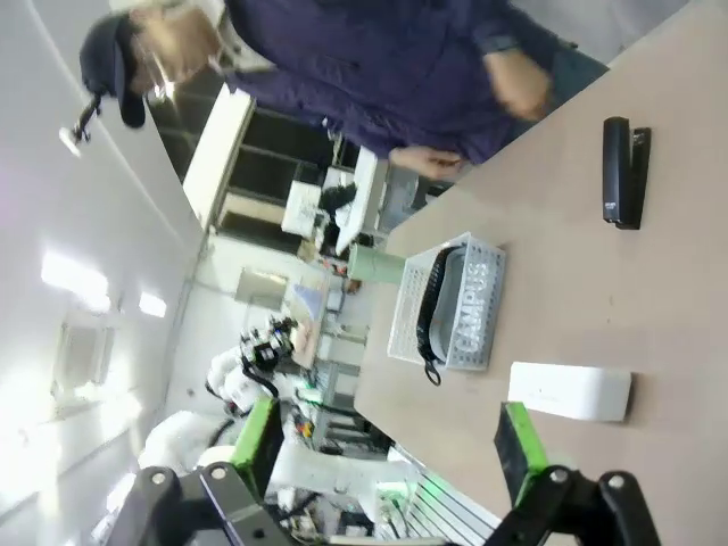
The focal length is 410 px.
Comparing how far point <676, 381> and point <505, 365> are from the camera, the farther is point <505, 365>.
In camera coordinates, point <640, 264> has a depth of 36 cm.
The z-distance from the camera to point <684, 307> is 30 cm.
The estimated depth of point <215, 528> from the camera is 9 cm.
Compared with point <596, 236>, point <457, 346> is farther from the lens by 20 cm.
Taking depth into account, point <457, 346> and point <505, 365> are 8 cm apart.
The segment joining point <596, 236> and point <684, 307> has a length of 17 cm.
